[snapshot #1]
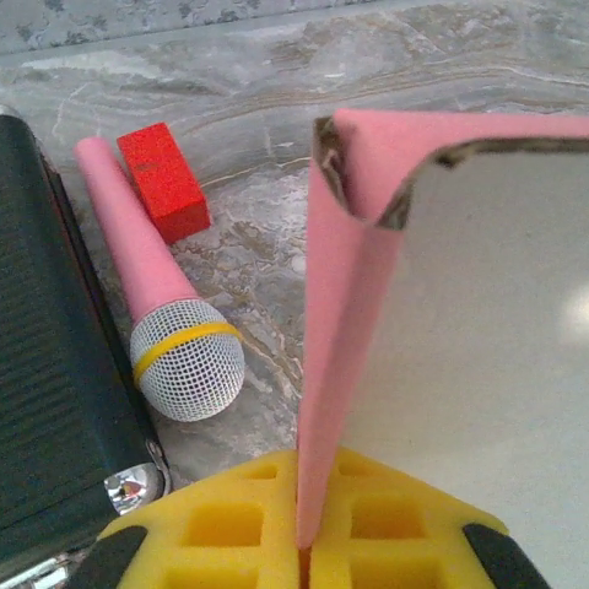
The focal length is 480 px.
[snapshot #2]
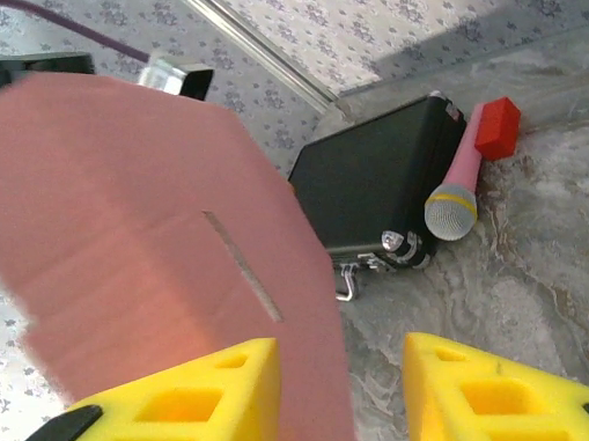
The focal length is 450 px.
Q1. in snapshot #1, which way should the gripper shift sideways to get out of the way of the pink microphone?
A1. right

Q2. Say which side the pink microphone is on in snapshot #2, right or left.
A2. right

